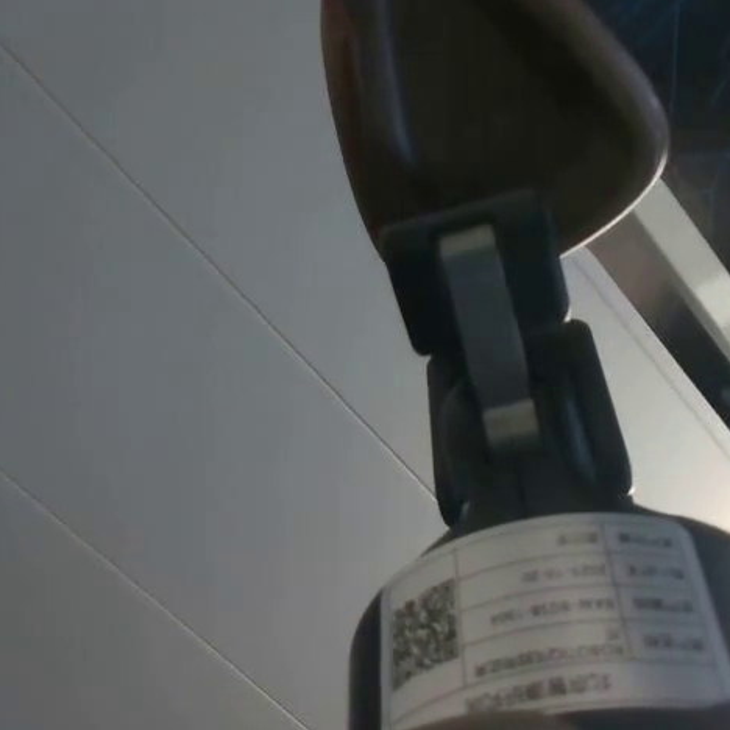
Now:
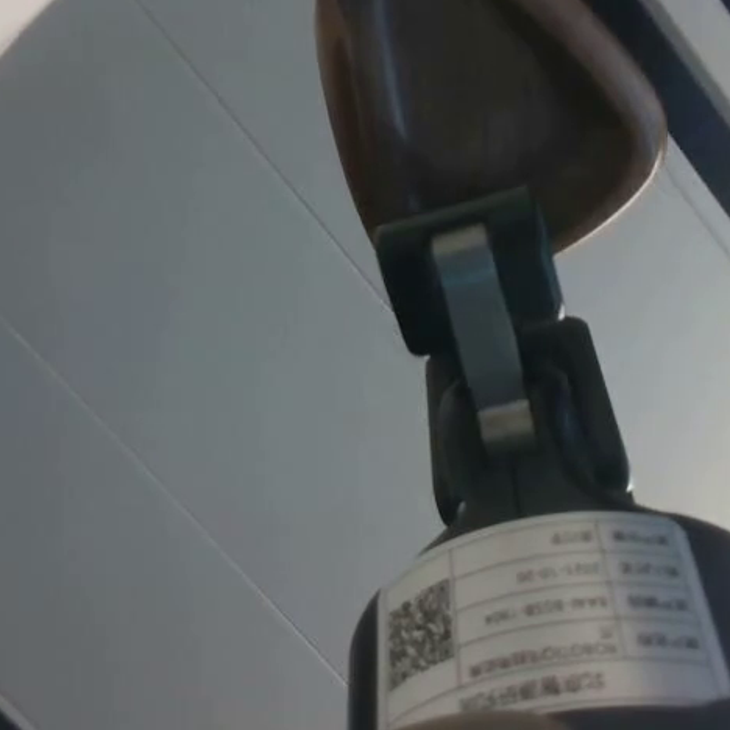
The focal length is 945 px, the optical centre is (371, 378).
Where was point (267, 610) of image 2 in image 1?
[114, 577]
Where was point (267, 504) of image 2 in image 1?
[105, 472]
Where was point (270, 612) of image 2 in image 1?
[118, 578]
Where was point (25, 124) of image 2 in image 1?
out of view
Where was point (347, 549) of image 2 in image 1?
[191, 508]
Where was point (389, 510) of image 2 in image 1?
[230, 465]
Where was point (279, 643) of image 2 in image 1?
[130, 608]
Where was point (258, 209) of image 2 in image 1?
[68, 172]
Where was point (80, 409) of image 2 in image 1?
out of view
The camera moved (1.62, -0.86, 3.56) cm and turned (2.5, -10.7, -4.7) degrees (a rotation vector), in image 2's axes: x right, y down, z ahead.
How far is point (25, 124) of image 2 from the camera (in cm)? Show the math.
Match in image 1: out of view, so can't triangulate
Estimated depth ≈ 126.3 cm
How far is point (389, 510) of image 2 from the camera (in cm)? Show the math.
Match in image 1: (230, 465)
Lens distortion: small
Corrected for the turn = (230, 465) rotated by (-2.5, 10.7, 4.7) degrees = (399, 501)
Disparity in x = 399 − 389 = 10 px
Pixels from centre = 399 − 371 = 28 px
Depth = (focal length × move right − pixels from centre × move ahead) / disparity = (945 × 1.62 − 28 × 3.56) / 10 = (1530.9 − 99.68) / 10 = 1431.22 / 10 = 143.1 cm
